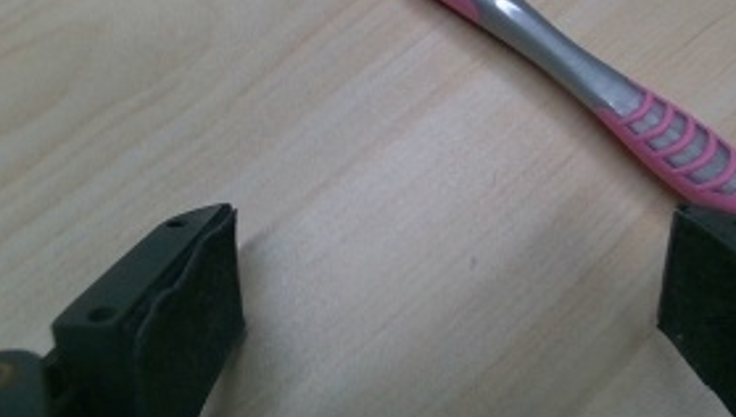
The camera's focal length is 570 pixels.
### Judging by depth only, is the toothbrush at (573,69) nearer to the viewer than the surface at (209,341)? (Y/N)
N

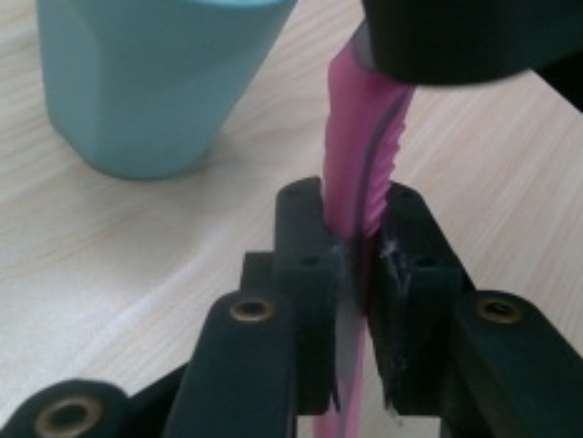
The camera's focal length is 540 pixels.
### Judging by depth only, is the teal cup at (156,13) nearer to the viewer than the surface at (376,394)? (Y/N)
Y

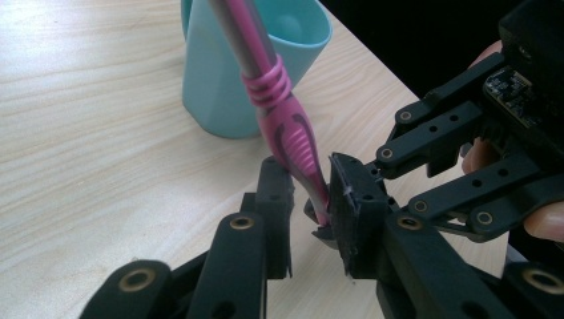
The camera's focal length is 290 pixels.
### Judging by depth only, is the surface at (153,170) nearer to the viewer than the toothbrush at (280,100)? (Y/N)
N

